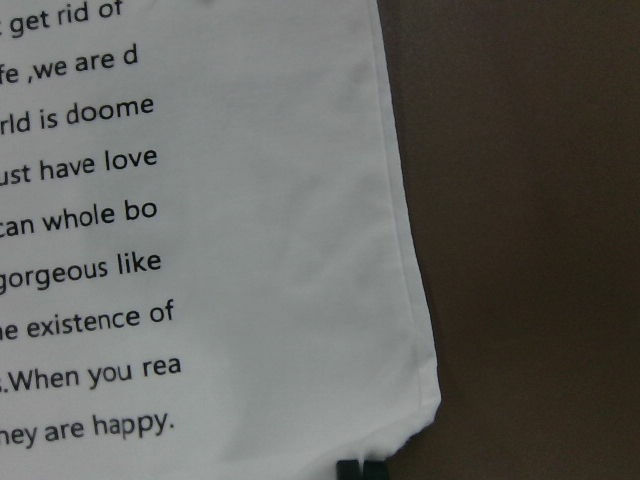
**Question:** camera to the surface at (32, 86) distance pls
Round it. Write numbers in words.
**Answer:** Twenty centimetres

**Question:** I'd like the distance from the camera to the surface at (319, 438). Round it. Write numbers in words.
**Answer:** Nineteen centimetres

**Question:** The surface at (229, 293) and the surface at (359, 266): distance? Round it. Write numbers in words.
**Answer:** Six centimetres

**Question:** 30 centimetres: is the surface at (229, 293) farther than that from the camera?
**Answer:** Nope

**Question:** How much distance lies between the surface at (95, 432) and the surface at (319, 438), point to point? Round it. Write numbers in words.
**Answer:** Ten centimetres

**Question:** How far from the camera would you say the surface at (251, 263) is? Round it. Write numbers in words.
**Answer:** Twenty centimetres

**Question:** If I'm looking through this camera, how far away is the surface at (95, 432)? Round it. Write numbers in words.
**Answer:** Twenty centimetres

